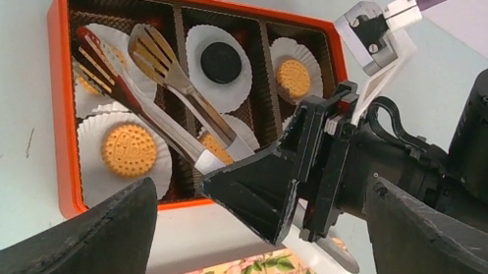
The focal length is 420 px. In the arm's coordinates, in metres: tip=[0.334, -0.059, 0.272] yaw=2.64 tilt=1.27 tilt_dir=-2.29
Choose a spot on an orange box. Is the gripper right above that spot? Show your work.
Orange box: pixel (107, 1)
Where the gripper would land: (82, 236)
Error right in the picture: about -0.011 m, after correcting for the viewing angle (in raw pixels, the point is right of the landing spot)
Error up in the picture: about 0.208 m
Picture right, in the arm's axes = (cos(yaw), sin(yaw)) = (cos(2.64), sin(2.64)) = (-0.877, 0.481)
Picture up, in the arm's axes = (-sin(yaw), cos(yaw)) = (-0.481, -0.877)
Move = error right * picture right + error up * picture up = -0.011 * (-0.877, 0.481) + 0.208 * (-0.481, -0.877) = (-0.090, -0.188) m
Goal = tip + move = (0.334, -0.059) + (-0.090, -0.188) = (0.244, -0.247) m
Length of the move = sqrt((-0.090)^2 + (-0.188)^2) = 0.208 m
Lined up (within 0.02 m)? 0.208 >= 0.02, so no
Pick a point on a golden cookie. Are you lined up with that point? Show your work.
Golden cookie: pixel (128, 150)
Where the gripper would land: (82, 236)
Error right in the picture: about 0.026 m
Error up in the picture: about 0.076 m
Picture right, in the arm's axes = (cos(yaw), sin(yaw)) = (cos(2.64), sin(2.64)) = (-0.877, 0.481)
Picture up, in the arm's axes = (-sin(yaw), cos(yaw)) = (-0.481, -0.877)
Move = error right * picture right + error up * picture up = 0.026 * (-0.877, 0.481) + 0.076 * (-0.481, -0.877) = (-0.059, -0.054) m
Goal = tip + move = (0.334, -0.059) + (-0.059, -0.054) = (0.275, -0.113) m
Length of the move = sqrt((-0.059)^2 + (-0.054)^2) = 0.080 m
Lined up (within 0.02 m)? 0.080 >= 0.02, so no
